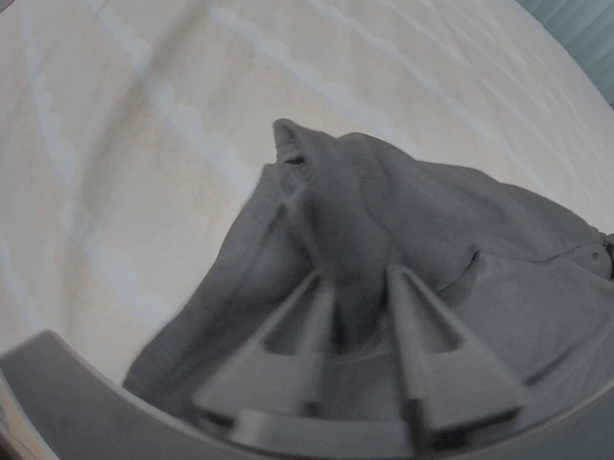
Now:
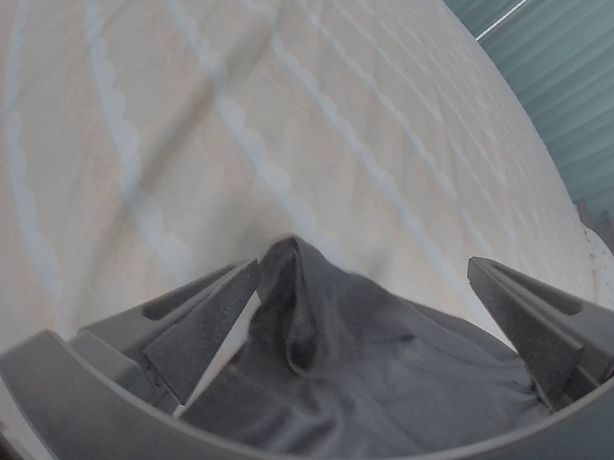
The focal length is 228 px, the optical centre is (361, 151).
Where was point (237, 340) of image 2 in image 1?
[246, 183]
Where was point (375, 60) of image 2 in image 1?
out of view
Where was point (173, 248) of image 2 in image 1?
[181, 112]
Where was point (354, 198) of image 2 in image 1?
[352, 58]
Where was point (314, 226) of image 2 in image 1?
[315, 79]
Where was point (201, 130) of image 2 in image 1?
[199, 30]
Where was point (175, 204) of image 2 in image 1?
[182, 80]
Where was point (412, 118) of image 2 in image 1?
[399, 6]
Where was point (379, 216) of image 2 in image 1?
[382, 72]
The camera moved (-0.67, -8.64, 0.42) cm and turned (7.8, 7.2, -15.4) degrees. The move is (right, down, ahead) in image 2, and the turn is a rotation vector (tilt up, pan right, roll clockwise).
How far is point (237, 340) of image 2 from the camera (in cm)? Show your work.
Same point in image 1: (246, 183)
Lens distortion: too large to triangulate
Depth: about 8.8 cm
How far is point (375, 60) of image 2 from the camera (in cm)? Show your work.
Same point in image 1: out of view, so can't triangulate
Depth: about 27.9 cm
